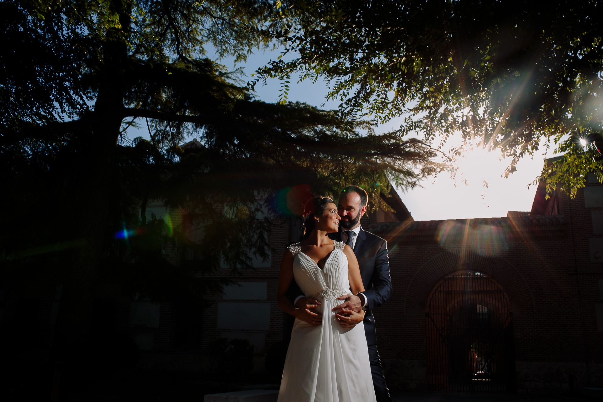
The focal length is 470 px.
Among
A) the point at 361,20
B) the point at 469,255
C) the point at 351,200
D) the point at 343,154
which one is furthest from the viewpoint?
the point at 469,255

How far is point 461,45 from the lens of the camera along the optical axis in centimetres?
701

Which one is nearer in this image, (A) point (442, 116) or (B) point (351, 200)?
(B) point (351, 200)

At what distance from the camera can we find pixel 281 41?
8648 millimetres

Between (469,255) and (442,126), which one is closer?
(442,126)

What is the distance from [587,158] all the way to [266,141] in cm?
628

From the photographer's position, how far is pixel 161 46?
10.8 meters

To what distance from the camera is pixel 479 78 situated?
7.59 m

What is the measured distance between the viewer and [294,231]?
18.2 m

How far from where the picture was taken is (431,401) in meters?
11.9

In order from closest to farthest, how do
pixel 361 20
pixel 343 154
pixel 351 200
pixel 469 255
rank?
pixel 351 200 → pixel 361 20 → pixel 343 154 → pixel 469 255

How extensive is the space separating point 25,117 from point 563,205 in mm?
14321

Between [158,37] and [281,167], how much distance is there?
3543mm

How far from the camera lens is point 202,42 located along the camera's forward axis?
12.1 metres

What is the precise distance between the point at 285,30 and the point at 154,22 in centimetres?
455

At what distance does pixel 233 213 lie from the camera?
10.6 m

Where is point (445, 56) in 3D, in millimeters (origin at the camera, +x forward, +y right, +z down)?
(7309, 2250, -2260)

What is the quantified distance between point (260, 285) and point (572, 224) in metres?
10.6

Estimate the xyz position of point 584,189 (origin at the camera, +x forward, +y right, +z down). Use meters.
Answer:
(14.35, 8.68, -0.34)

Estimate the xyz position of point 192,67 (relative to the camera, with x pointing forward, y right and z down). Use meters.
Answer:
(10.52, -2.46, -3.00)

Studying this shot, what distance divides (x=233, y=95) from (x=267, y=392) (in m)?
7.18

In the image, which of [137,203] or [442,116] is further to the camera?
[137,203]

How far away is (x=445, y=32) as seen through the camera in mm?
6805
